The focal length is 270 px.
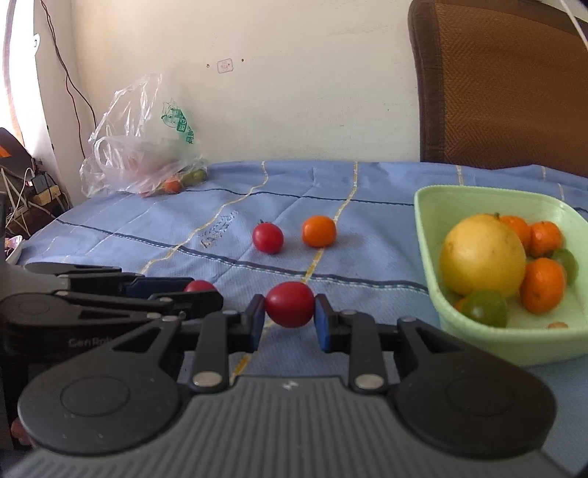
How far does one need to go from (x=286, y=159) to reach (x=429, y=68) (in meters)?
0.29

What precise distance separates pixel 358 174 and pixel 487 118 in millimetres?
220

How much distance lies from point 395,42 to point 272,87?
0.22m

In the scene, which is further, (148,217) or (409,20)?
(148,217)

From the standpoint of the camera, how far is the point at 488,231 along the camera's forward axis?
0.14 m

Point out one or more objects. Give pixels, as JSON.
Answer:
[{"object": "green basket", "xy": [478, 342]}]

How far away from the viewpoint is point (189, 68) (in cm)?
44.6

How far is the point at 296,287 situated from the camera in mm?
142

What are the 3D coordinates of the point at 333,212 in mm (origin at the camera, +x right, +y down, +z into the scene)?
(55, -28, 322)

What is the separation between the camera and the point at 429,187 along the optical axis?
0.723 feet

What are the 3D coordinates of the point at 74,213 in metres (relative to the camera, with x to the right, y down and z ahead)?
(-0.499, -0.052, 0.502)

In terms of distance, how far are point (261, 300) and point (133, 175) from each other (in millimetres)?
433

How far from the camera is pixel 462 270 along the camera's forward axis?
5.57 inches

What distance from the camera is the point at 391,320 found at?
169 mm

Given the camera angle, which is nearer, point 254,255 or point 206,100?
point 254,255

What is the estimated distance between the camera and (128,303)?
123 mm

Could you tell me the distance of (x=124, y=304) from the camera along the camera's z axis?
0.12 m

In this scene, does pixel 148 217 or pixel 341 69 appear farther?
pixel 148 217
